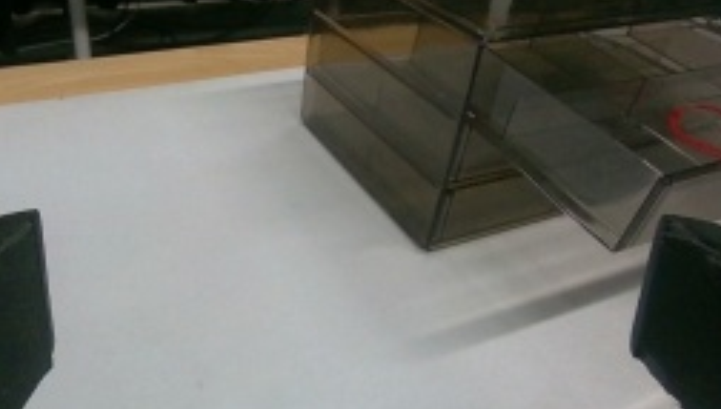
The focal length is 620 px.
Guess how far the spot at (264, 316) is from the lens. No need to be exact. The depth of the spot at (264, 316) is 250 millimeters.
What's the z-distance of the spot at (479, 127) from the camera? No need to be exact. The range from the camera to the spot at (479, 127) is 262 millimeters.
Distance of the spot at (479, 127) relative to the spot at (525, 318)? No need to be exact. The Euclidean distance from the spot at (525, 318) to the spot at (479, 127) measures 84 millimeters.
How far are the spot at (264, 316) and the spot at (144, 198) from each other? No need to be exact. The 3D distance between the spot at (264, 316) and the spot at (144, 198) comes to 97 millimeters.
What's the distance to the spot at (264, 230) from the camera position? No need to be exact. Relative to the camera, the spot at (264, 230) sits at a depth of 295 millimeters.
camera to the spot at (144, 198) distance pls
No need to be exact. The camera's distance to the spot at (144, 198) comes out to 299 millimeters.
